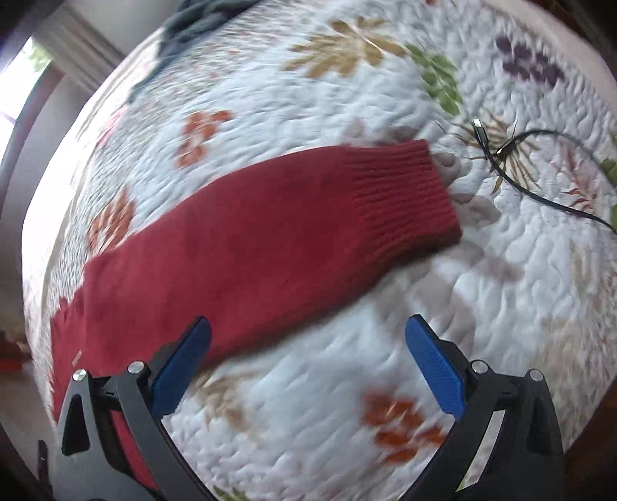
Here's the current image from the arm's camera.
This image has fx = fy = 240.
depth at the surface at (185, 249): 7.0 in
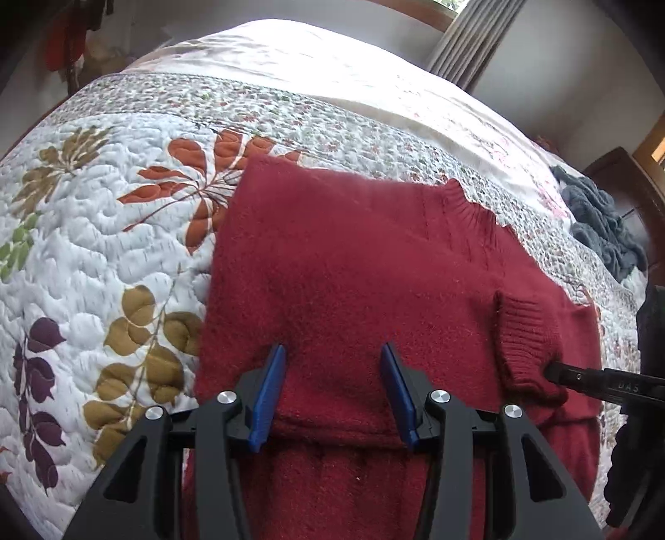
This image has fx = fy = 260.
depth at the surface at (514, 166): 19.2 in
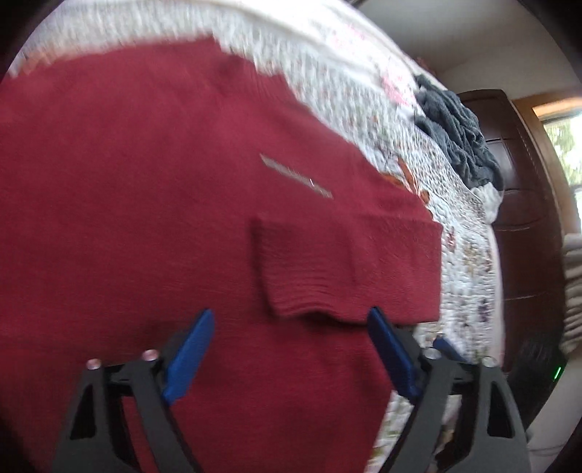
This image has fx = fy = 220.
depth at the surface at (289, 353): 6.2 in
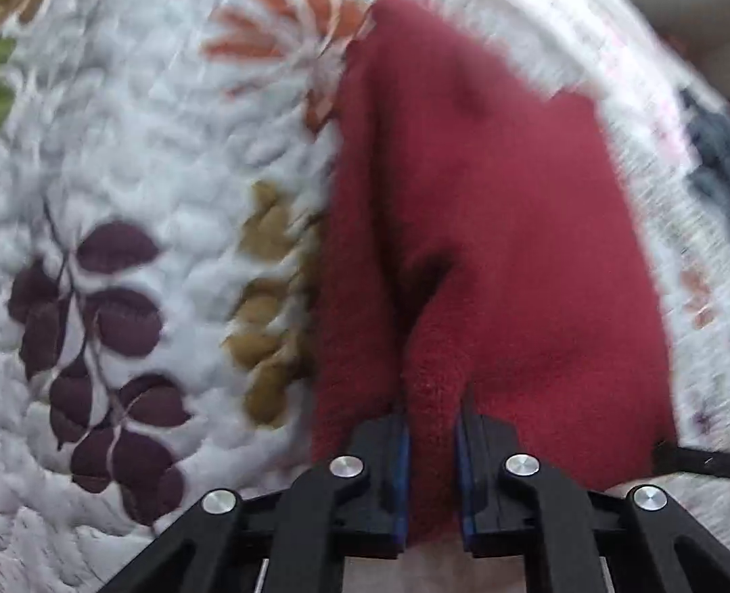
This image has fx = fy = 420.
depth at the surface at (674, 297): 16.7 in
